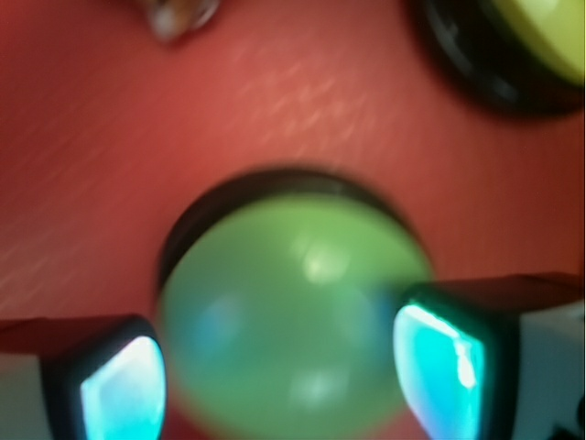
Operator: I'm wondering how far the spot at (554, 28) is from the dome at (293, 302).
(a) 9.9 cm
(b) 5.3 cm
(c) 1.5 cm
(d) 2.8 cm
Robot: a
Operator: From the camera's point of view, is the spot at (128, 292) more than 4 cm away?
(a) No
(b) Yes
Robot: b
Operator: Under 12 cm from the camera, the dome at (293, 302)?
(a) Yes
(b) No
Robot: a
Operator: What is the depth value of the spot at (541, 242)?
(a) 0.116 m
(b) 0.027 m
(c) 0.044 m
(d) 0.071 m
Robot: a
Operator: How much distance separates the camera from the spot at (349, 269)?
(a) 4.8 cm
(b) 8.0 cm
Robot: b
